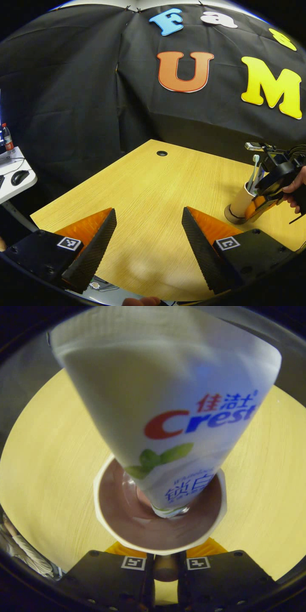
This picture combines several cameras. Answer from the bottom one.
<question>What depth does the camera see the spot at <91, 516> at?
[A] 0.107 m
[B] 0.186 m
[C] 0.035 m
[D] 0.062 m</question>
<answer>B</answer>
<question>need distance the spot at <91, 516> to the spot at <64, 505>
[A] 0.061 m
[B] 0.087 m
[C] 0.180 m
[D] 0.125 m</question>
<answer>A</answer>
<question>distance camera the spot at <245, 457>
[A] 0.189 m
[B] 0.044 m
[C] 0.021 m
[D] 0.091 m</question>
<answer>A</answer>
<question>What's the camera's distance to the spot at <64, 505>?
[A] 0.193 m
[B] 0.113 m</question>
<answer>A</answer>
<question>What depth does the camera see the spot at <71, 463> at?
[A] 0.209 m
[B] 0.398 m</question>
<answer>A</answer>
<question>How far does the camera sit from the spot at <79, 507>?
[A] 0.795 m
[B] 0.191 m
[C] 0.390 m</question>
<answer>B</answer>
<question>What distance separates the spot at <242, 490> from the camera?
[A] 0.260 m
[B] 0.177 m
[C] 0.121 m</question>
<answer>B</answer>
<question>Please tell me the depth of the spot at <71, 399> as seen from the camera.
[A] 0.436 m
[B] 0.245 m</question>
<answer>B</answer>
